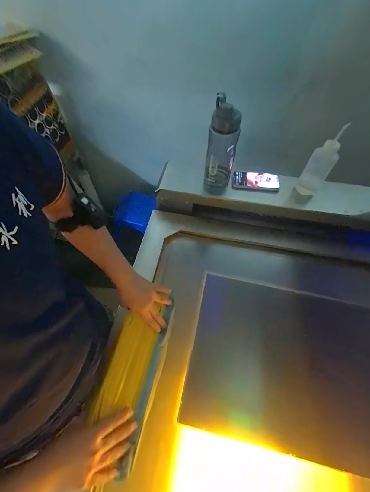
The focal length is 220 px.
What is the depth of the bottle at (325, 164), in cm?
69.6
